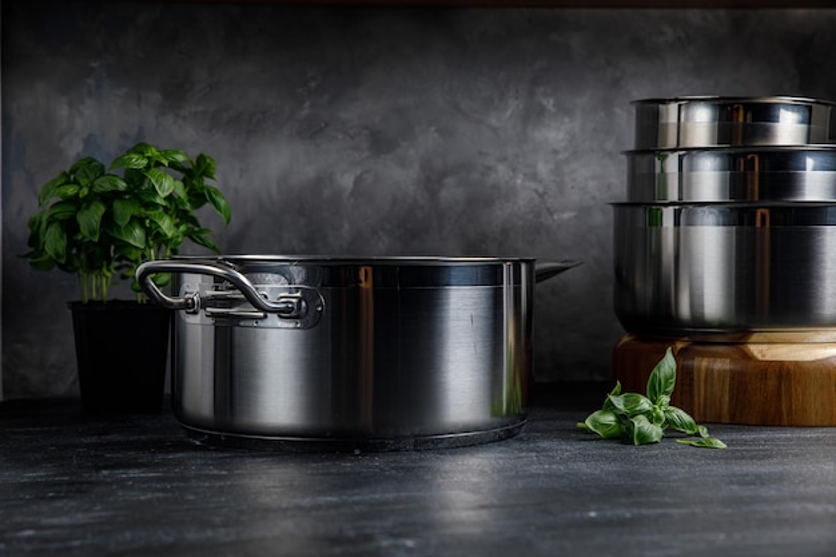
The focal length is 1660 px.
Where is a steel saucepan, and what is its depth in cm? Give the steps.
Location: (350, 347)
Edge pixels: (174, 347), (530, 347)
Size in the image = 530 - 174 = 356 px
Real size ≈ 24.7 cm
Depth = focal length * real size / size in the image = 1660 * 24.7 / 356 = 115.2 cm
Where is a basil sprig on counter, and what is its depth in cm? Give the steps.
Location: (648, 413)
Edge pixels: (578, 424), (724, 444)
Size in the image = sqrt((724 - 578)^2 + (444 - 424)^2) = 147 px
Real size ≈ 10.8 cm
Depth = focal length * real size / size in the image = 1660 * 10.8 / 147 = 122.0 cm
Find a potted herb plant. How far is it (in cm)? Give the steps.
Location: (112, 250)
Edge pixels: (104, 410), (134, 146)
Size in the image = sqrt((134 - 104)^2 + (410 - 146)^2) = 266 px
Real size ≈ 20.9 cm
Depth = focal length * real size / size in the image = 1660 * 20.9 / 266 = 130.4 cm
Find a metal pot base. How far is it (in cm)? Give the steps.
Location: (351, 442)
Edge pixels: (188, 437), (522, 426)
Size in the image = sqrt((522 - 188)^2 + (437 - 426)^2) = 334 px
Real size ≈ 23.4 cm
Depth = focal length * real size / size in the image = 1660 * 23.4 / 334 = 116.3 cm
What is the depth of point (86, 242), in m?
1.295
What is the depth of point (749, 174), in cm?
128.3
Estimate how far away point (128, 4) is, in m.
1.451
